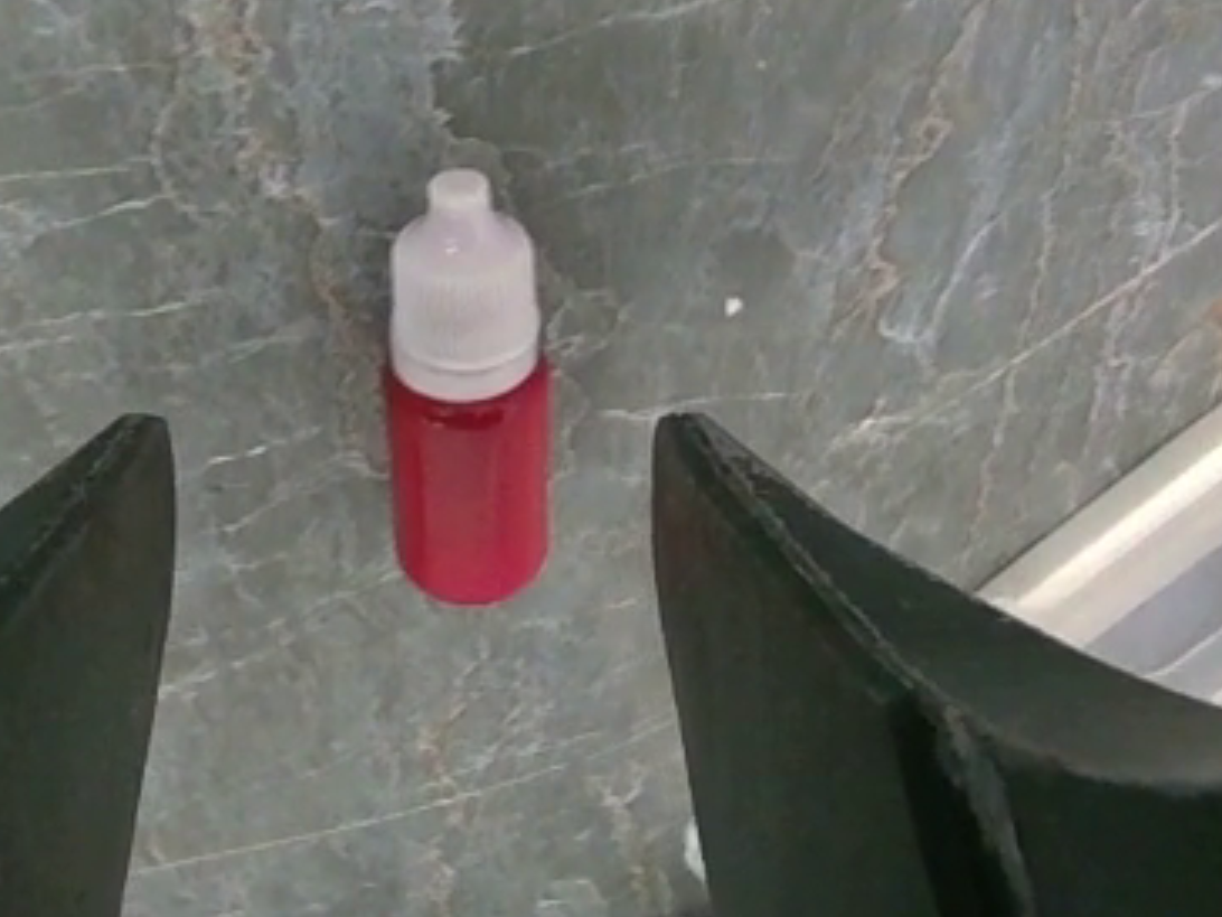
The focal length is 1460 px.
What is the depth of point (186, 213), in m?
0.164
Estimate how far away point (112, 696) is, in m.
0.116
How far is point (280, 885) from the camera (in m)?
0.244
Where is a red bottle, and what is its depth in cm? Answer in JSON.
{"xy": [468, 381], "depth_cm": 16.6}
